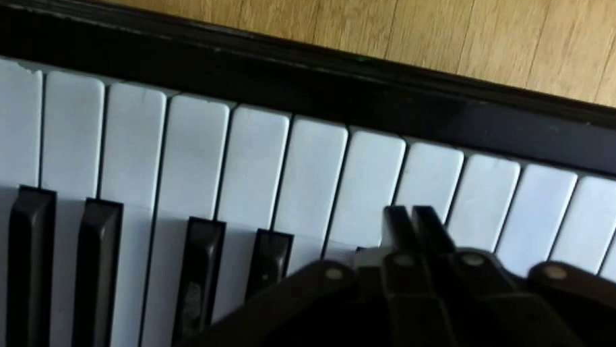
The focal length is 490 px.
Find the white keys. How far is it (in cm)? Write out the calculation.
Location: (313, 170)
Endpoints: (279, 191), (333, 202)
Size in the image = √((333 − 279)² + (202 − 191)²) = 55 px
Real size ≈ 2.2 cm
Distance = focal length × real size / size in the image = 490 × 2.2 / 55 = 19.6 cm
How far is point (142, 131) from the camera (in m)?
0.193
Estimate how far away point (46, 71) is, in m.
0.189
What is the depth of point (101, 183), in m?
0.200
